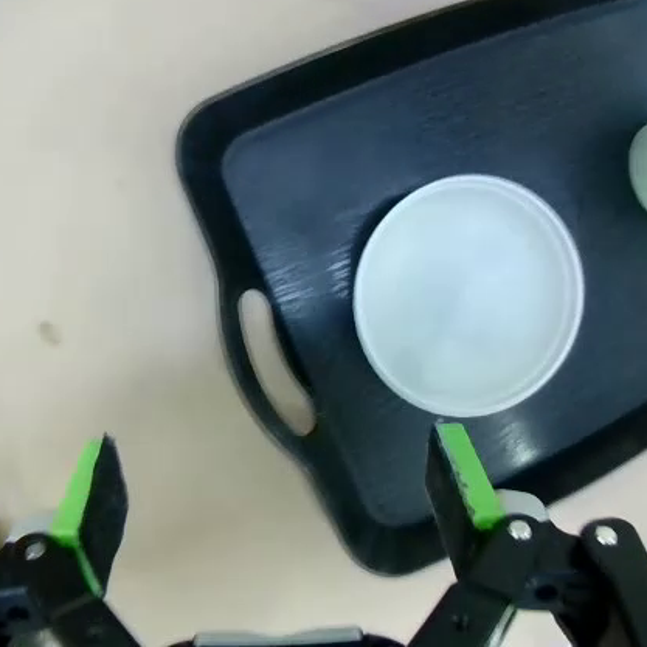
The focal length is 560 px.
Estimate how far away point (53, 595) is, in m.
0.080
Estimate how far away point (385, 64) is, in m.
0.304
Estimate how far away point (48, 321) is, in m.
0.313
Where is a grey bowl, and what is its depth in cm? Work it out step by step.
Position in the image: (469, 290)
Opposite edges: (468, 174), (468, 416)
Size in pixels = 416 − 174 = 242 px
Physical size ≈ 11.7 cm
Depth = focal length × physical size ÷ size in pixels = 560 × 11.7 ÷ 242 = 27.1 cm
